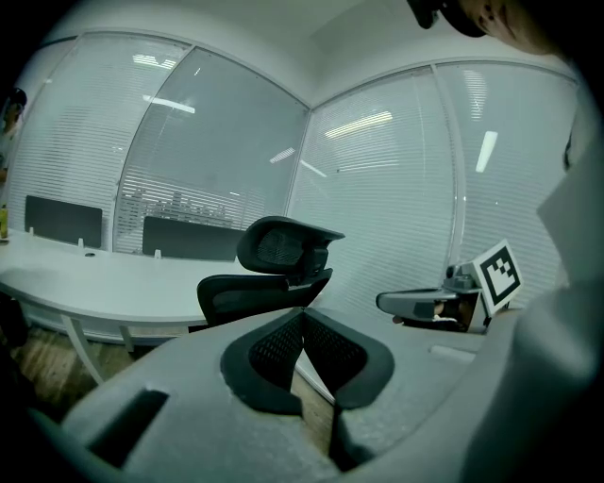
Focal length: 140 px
* **the spot at [429, 267] depth (from camera):** 50 centimeters
* **3D distance between the spot at [239, 243] and the chair at [268, 279]:** 12 centimeters
* **the chair at [268, 279] z-depth:** 36 centimeters
* **the spot at [299, 185] observed depth:** 120 centimeters
* **the spot at [356, 146] vs the spot at [239, 243] nearer camera:** the spot at [239, 243]
* **viewer distance to the spot at [392, 266]:** 62 centimeters
